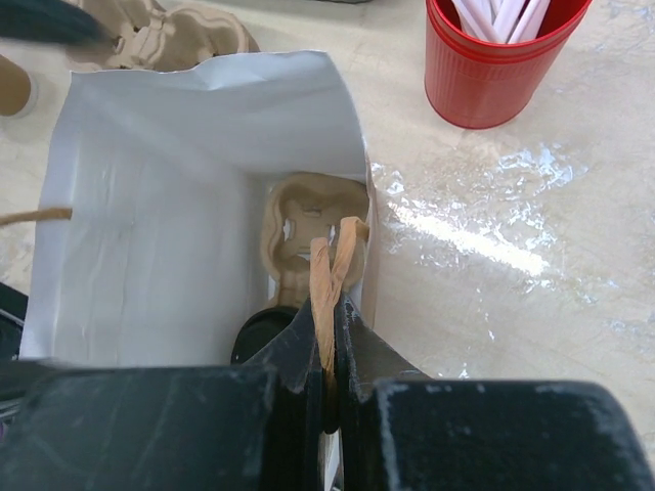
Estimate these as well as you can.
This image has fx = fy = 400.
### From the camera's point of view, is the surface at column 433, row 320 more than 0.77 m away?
No

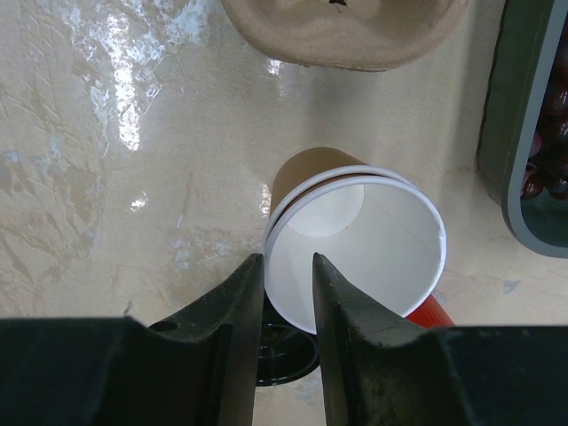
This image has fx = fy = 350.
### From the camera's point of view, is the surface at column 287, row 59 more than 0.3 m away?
No

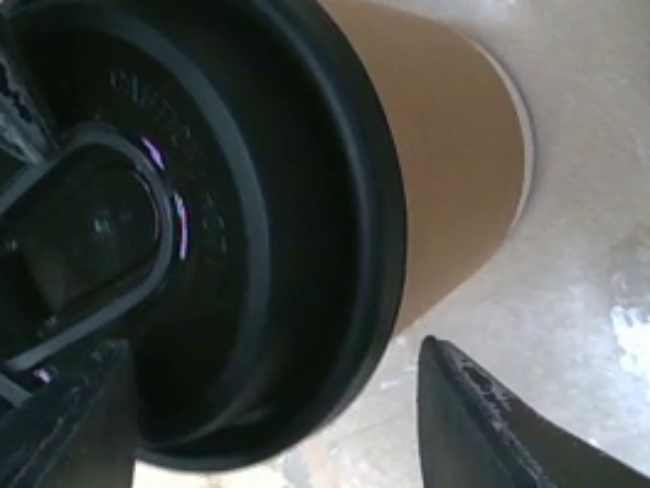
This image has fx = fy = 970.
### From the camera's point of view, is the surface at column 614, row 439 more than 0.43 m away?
No

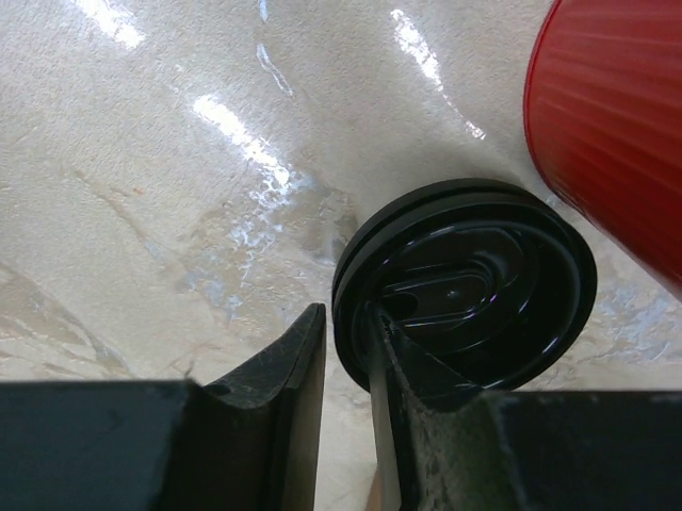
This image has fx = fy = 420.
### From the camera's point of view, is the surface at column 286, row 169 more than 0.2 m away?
No

